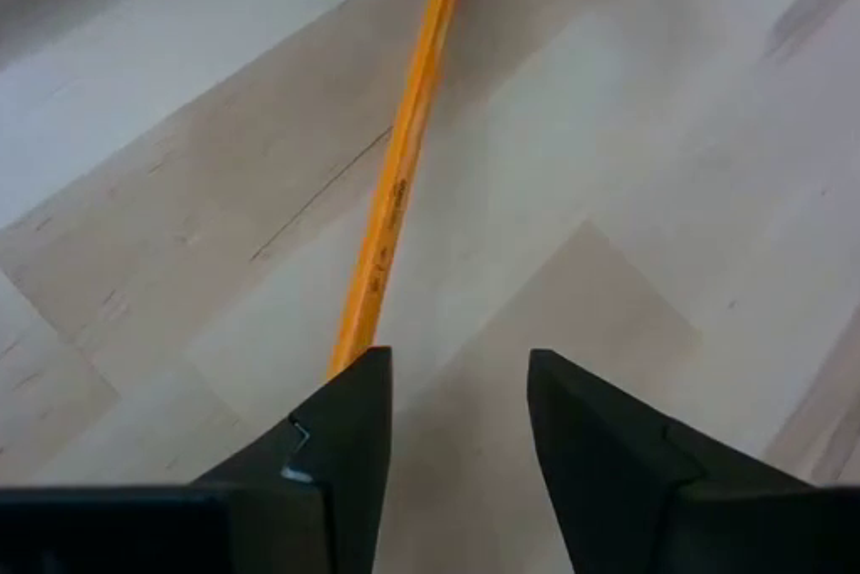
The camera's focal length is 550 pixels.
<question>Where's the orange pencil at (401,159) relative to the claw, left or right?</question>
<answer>left</answer>
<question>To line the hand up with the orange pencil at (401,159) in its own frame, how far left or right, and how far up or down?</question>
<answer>left by 1.3 cm / up by 3.7 cm</answer>
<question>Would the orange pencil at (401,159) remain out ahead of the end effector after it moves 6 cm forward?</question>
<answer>nope</answer>
